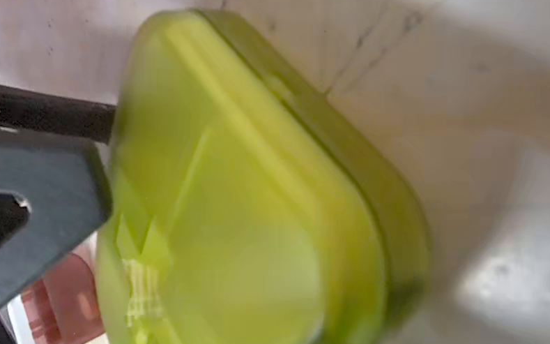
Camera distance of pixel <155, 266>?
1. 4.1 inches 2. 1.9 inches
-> 1
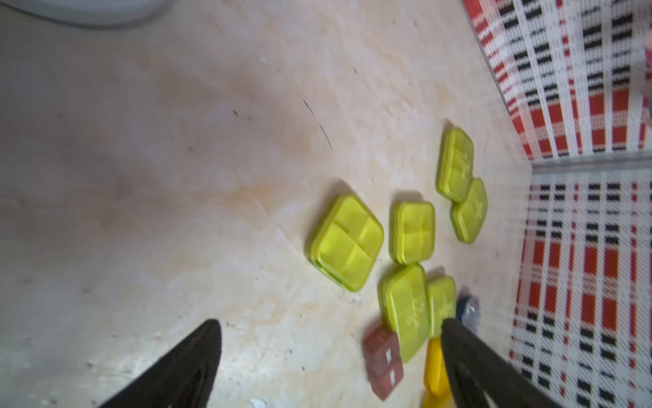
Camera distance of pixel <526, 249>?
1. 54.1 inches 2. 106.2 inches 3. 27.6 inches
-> 3
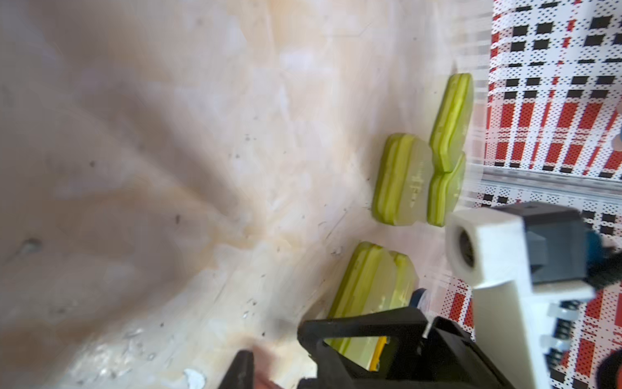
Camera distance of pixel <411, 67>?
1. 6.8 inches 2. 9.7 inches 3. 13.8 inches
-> 2
